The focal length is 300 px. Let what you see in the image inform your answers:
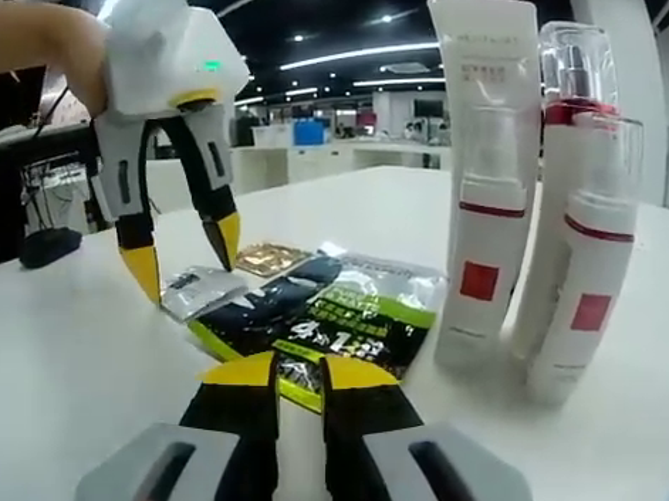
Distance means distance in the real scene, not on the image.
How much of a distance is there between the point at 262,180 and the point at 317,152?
919mm

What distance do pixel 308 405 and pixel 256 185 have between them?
345.9cm

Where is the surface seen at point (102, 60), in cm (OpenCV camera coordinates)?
(-13.0, -10.8, 10.7)

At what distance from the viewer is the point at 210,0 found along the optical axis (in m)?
2.516

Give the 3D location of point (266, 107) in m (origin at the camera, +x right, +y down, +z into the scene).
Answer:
(-1.181, -2.567, 4.844)

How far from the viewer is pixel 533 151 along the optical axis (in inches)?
4.33

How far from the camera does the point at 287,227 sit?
0.357 meters

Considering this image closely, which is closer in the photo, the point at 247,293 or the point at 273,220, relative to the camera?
the point at 247,293

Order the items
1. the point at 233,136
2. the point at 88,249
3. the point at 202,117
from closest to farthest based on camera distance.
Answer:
the point at 202,117, the point at 88,249, the point at 233,136

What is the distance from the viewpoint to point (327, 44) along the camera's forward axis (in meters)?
4.123

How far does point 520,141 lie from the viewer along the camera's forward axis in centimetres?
9.9

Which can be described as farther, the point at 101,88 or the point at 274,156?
the point at 274,156

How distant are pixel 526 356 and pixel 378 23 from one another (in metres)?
4.638

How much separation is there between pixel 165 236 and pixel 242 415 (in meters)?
0.313

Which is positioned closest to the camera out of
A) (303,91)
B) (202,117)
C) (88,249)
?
(202,117)

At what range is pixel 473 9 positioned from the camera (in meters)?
0.102

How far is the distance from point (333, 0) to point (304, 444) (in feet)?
13.846

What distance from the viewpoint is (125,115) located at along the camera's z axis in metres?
0.119

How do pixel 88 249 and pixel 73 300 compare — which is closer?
pixel 73 300

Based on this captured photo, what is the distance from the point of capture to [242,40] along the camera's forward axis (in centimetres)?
384.8

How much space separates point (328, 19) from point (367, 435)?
4655 mm

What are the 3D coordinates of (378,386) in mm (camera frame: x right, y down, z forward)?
(16, 46, 94)

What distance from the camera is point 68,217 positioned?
3.767 ft
